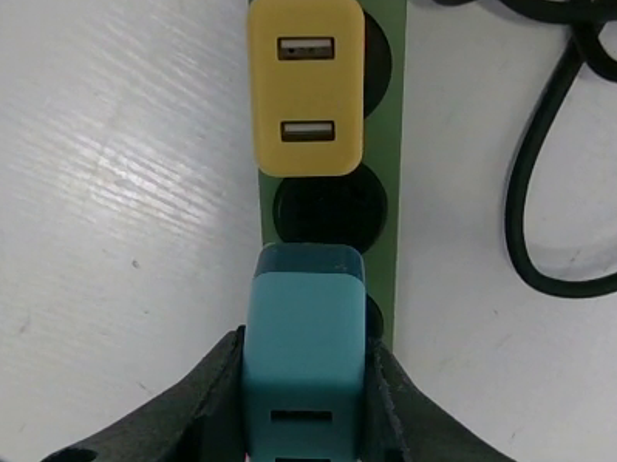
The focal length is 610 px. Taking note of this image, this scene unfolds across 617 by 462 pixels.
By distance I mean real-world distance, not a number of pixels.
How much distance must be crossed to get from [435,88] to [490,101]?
2.1 centimetres

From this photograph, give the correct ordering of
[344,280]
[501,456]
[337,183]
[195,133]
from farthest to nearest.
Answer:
[195,133]
[337,183]
[344,280]
[501,456]

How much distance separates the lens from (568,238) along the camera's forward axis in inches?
9.39

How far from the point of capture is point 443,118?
0.218 meters

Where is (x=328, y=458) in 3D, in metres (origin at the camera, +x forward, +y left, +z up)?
(0.130, -0.004, -0.050)

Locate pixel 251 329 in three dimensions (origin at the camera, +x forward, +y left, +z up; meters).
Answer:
(0.130, 0.012, -0.021)

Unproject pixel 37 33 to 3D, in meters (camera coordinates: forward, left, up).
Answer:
(0.201, 0.086, 0.063)

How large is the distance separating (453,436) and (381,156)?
0.404ft

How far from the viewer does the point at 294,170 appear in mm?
144

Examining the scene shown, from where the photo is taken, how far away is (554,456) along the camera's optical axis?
0.916 ft

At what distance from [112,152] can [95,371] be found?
9.2cm

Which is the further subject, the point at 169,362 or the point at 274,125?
the point at 169,362

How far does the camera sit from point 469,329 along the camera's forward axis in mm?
251

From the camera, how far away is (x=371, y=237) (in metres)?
0.201

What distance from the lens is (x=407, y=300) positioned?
24.4 centimetres

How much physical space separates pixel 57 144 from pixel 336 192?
0.323ft

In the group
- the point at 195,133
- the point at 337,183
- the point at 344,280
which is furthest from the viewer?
the point at 195,133

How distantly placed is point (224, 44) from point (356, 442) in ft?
0.451

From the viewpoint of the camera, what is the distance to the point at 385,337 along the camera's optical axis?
21.6cm

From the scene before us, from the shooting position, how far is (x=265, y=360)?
12.5cm

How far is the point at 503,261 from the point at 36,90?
181mm

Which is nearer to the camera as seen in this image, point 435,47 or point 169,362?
point 435,47

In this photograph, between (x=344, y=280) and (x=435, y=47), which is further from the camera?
(x=435, y=47)
